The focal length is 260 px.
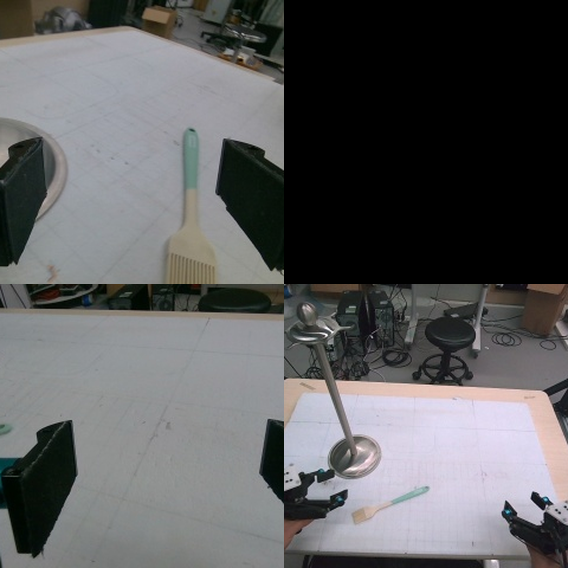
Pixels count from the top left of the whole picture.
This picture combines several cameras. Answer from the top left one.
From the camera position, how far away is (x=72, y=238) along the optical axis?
17.1 cm

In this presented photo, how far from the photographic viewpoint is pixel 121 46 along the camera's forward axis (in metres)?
0.546

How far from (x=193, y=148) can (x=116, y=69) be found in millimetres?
223

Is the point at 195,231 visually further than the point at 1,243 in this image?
Yes

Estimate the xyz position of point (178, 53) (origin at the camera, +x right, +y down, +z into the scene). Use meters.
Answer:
(0.079, -0.198, 0.592)

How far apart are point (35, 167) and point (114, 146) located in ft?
0.578

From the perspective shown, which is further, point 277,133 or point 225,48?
point 225,48

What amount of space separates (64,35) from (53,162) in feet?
1.367

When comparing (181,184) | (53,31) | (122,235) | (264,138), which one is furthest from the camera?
(53,31)

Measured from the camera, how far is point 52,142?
0.241 m

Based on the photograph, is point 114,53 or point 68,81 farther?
point 114,53

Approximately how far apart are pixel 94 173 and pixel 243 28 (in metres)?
2.398

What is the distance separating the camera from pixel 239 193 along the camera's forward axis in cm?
9.5

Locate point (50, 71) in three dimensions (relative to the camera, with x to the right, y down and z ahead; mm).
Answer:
(-139, -107, 375)

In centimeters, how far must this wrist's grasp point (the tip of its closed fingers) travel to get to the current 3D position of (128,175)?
12.2

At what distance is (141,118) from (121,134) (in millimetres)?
47

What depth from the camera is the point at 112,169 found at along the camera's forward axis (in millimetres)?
235

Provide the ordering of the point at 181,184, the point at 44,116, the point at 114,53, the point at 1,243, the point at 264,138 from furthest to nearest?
the point at 114,53 > the point at 264,138 > the point at 44,116 > the point at 181,184 > the point at 1,243

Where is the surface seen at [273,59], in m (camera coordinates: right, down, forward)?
(1.587, -1.003, 3.360)

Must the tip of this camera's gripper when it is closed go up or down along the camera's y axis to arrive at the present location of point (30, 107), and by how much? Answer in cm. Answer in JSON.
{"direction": "up", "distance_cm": 4.8}

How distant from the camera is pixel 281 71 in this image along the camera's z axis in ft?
10.540

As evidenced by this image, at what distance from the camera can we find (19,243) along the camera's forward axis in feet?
0.237

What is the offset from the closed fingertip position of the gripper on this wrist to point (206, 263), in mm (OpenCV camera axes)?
(50, 76, 69)

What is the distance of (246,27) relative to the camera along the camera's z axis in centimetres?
229.1

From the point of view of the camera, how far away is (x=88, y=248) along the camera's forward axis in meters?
0.169

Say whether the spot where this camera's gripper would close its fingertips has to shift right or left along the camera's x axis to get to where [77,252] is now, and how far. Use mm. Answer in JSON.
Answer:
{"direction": "left", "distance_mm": 36}

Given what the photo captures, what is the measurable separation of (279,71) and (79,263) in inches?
139.82
